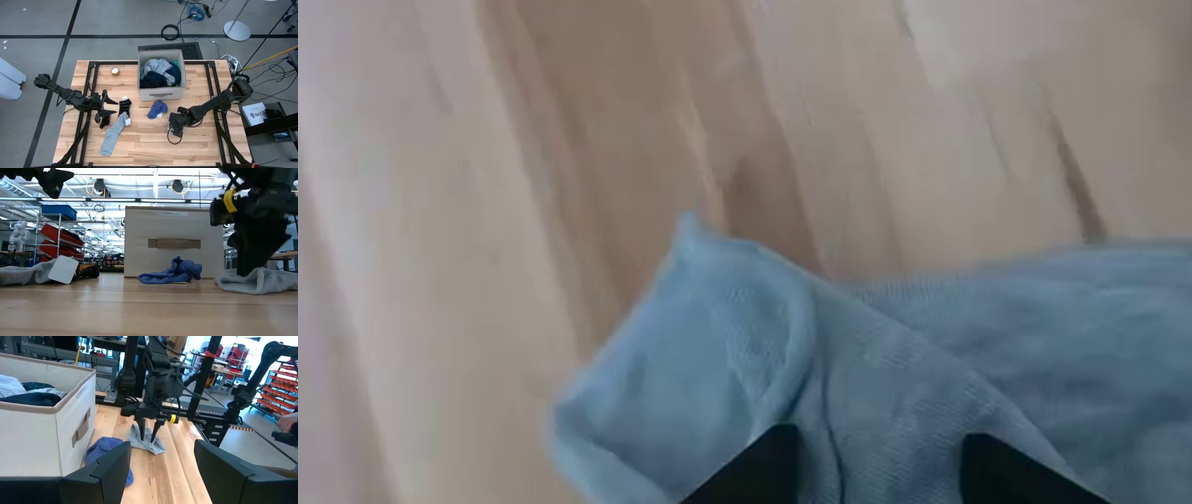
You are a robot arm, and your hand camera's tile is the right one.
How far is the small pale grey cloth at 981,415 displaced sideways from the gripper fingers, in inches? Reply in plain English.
For the fingers to line up with the small pale grey cloth at 981,415, the hand should shift 0.6 in right.
